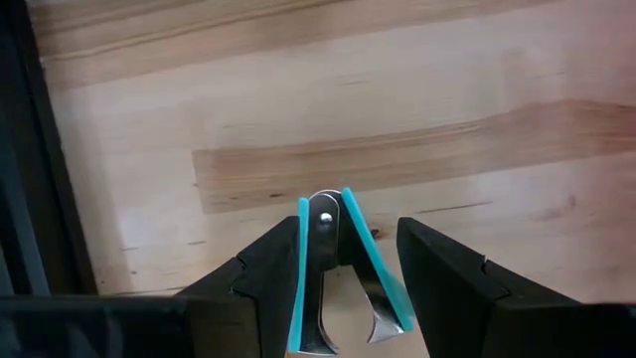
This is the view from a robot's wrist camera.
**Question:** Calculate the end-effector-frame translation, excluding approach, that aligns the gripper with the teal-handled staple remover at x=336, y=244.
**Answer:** 0.4 centimetres to the left, 0.7 centimetres down

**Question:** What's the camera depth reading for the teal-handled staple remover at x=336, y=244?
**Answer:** ~11.9 centimetres

